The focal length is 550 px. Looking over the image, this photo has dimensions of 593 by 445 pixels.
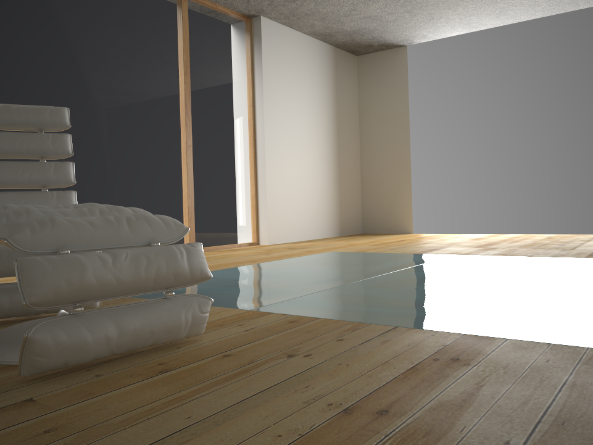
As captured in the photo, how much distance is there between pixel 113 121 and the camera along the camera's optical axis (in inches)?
175

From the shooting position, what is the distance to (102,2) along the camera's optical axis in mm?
4349

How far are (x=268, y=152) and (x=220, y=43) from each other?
122 cm

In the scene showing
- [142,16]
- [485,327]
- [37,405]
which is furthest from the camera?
[142,16]

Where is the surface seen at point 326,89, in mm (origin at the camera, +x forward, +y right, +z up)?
(6821, 372, 1666)

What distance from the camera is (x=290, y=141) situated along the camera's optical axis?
6186 mm

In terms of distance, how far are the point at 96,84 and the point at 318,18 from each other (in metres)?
2.68

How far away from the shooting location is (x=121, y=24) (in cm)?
450

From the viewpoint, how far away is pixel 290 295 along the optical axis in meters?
2.50

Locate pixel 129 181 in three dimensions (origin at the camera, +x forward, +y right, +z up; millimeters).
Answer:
(4563, -1399, 346)

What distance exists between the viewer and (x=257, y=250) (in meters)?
5.19

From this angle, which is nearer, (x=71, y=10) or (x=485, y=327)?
(x=485, y=327)

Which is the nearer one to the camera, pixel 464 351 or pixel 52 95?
pixel 464 351

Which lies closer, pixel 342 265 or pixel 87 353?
pixel 87 353

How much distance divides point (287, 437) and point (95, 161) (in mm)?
3788

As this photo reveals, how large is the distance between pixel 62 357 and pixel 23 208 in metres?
0.49

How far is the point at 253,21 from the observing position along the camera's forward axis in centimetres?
582

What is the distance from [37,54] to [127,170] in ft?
3.62

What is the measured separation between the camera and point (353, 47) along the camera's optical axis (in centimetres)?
708

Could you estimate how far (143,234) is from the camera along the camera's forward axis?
5.40ft

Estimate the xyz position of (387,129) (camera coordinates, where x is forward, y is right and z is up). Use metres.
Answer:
(7.27, 1.22, 1.24)

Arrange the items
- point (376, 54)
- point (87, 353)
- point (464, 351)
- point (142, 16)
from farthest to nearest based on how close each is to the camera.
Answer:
point (376, 54) > point (142, 16) > point (464, 351) > point (87, 353)

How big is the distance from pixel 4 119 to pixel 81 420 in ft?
6.93
